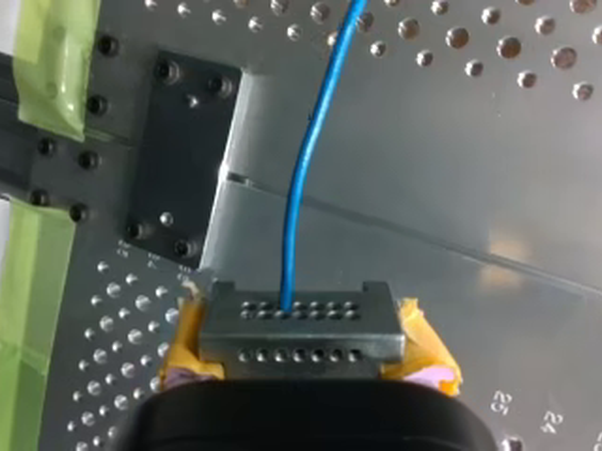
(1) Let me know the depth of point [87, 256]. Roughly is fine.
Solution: 31 centimeters
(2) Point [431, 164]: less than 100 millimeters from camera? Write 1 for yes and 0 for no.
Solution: 0
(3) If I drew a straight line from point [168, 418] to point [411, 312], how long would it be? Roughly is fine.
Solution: 6 centimeters
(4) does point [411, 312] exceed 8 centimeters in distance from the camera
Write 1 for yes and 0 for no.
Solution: 1
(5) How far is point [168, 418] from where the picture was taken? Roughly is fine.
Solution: 8 centimeters
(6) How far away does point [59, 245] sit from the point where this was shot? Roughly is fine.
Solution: 32 centimeters
